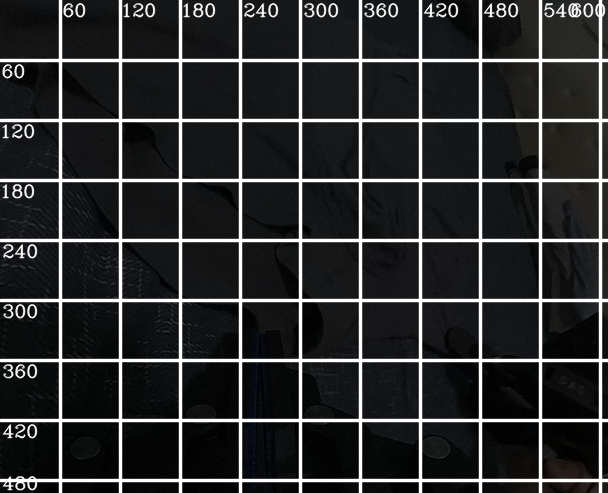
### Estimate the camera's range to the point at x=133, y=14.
11.9 cm

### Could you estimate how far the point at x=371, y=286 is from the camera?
19.6 cm

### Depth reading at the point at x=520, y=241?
59.5 cm

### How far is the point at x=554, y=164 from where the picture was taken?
92.4 cm

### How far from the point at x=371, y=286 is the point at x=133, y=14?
17.2 cm

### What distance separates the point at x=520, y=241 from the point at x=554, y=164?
54.6 cm

